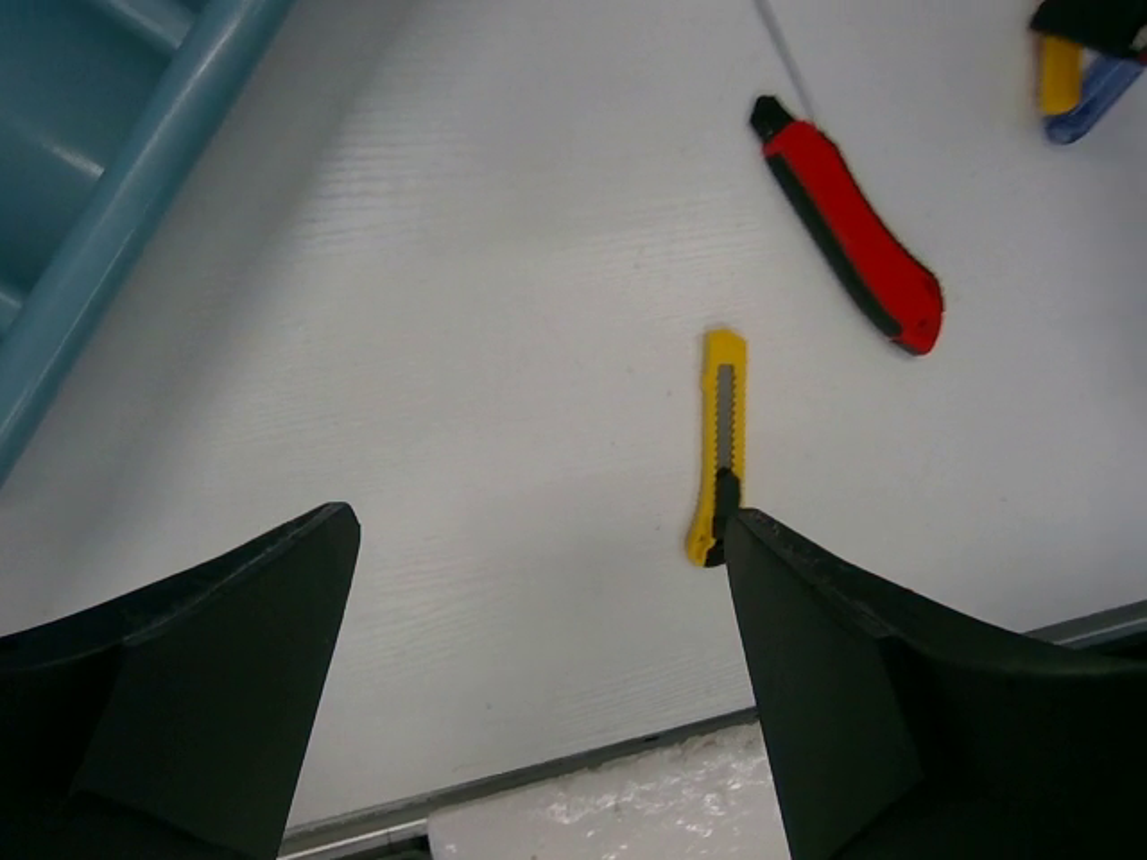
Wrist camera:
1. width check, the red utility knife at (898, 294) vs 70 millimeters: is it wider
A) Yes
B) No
B) No
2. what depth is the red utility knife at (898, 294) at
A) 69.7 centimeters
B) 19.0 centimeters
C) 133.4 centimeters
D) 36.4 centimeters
D) 36.4 centimeters
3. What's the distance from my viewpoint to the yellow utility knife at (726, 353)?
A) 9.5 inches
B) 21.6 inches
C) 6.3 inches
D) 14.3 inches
D) 14.3 inches
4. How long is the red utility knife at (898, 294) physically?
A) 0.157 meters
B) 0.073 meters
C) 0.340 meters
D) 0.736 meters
A) 0.157 meters
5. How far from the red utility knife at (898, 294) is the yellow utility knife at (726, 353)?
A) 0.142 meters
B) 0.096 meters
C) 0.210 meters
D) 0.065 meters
B) 0.096 meters
